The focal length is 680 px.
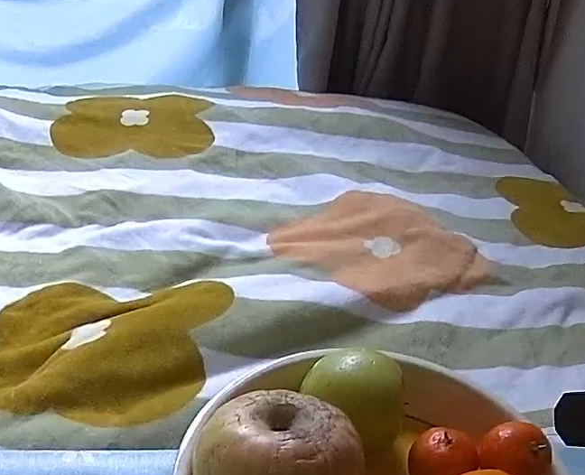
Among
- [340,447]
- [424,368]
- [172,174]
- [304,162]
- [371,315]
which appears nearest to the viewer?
[340,447]

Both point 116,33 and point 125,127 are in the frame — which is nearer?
point 125,127

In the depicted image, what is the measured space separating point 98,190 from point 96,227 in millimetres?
81

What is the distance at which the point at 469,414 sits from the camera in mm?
356

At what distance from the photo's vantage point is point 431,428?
33.3 cm

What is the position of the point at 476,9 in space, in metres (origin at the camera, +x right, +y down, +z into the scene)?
(0.430, -0.536, 1.458)

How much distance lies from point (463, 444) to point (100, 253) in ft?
1.916

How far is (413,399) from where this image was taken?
14.41 inches

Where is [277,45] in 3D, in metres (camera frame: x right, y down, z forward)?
(-0.025, -0.463, 1.577)

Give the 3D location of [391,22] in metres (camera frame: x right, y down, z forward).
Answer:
(0.229, -0.487, 1.450)

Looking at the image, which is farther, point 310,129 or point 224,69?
point 224,69

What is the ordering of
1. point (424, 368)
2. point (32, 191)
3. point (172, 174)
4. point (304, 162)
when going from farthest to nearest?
point (304, 162) > point (172, 174) > point (32, 191) > point (424, 368)

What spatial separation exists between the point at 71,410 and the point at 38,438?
0.047 metres

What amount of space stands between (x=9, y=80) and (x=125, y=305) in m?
0.973

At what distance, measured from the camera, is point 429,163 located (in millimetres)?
1165

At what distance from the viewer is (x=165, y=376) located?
24.36 inches

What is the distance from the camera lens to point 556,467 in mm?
318

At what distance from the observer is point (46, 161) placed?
0.967 meters

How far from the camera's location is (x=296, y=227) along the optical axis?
0.914 m

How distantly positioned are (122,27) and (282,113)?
20.53 inches

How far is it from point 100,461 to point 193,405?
0.281 meters

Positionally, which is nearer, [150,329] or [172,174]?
[150,329]

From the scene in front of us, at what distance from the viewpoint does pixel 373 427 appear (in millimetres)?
320
